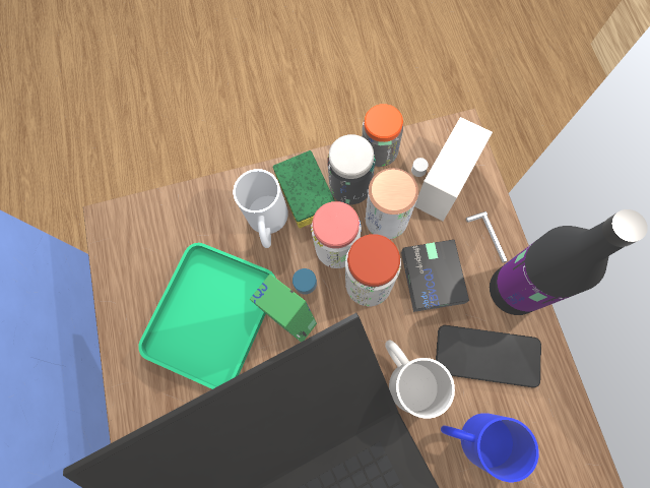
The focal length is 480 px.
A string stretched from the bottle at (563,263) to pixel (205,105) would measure 1.59 m.
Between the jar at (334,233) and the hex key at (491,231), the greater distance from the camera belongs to the hex key.
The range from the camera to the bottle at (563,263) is 0.51 m.
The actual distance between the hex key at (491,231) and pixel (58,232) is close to 1.54 m.
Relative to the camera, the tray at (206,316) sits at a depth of 0.72 m.
